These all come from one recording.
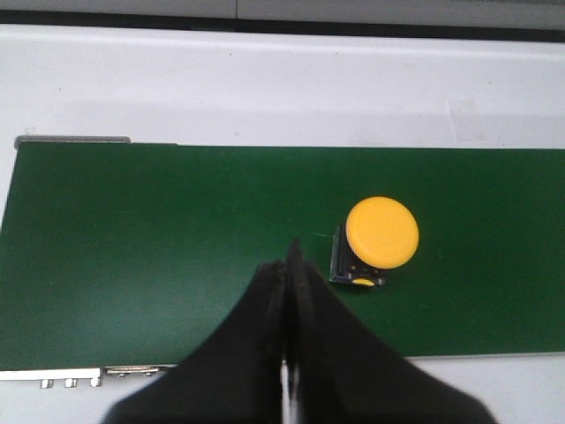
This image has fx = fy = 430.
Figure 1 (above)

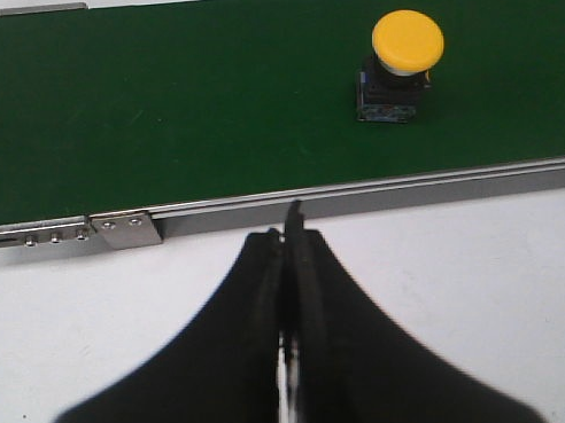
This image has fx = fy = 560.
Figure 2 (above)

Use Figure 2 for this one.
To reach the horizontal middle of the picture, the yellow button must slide left.
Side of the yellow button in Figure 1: right.
